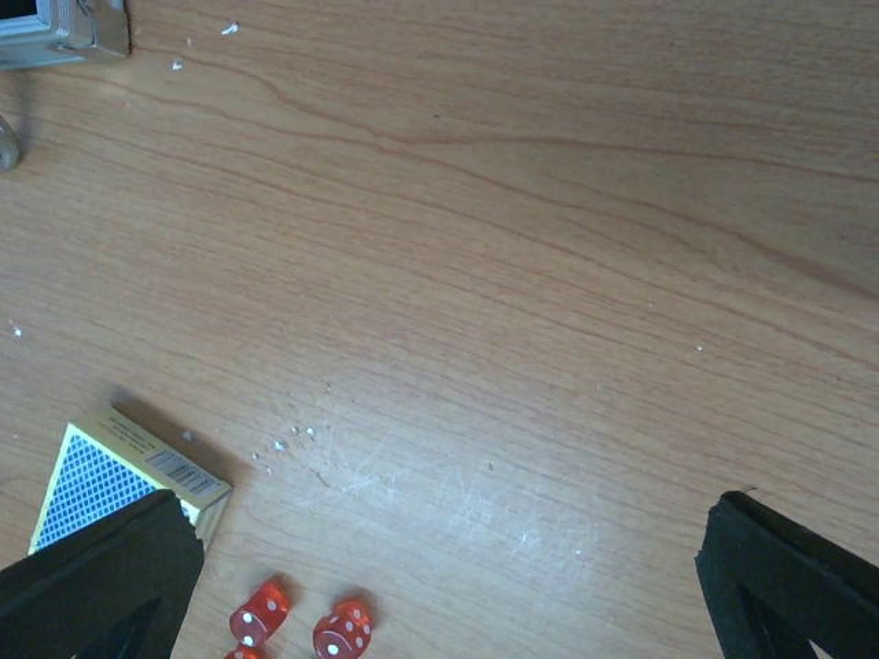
Q1. The dice at (344, 632): still ahead of the fingertips after they advance 10 cm in the direction they face? Answer yes or no.
A1. no

Q2. Which direction, left or right, aligns the end effector with the dice at (344, 632)?
A2. left

Q3. Per the end effector's camera, does it need to go up or down to point at the dice at (344, 632)?
A3. down

